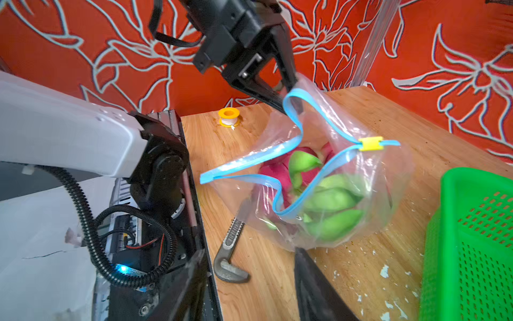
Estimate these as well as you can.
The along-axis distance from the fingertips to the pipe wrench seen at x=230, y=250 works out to 11.2 centimetres.
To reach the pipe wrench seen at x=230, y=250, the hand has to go left.
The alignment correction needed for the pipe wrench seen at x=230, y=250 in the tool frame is 3.1 centimetres left and 14.0 centimetres down.
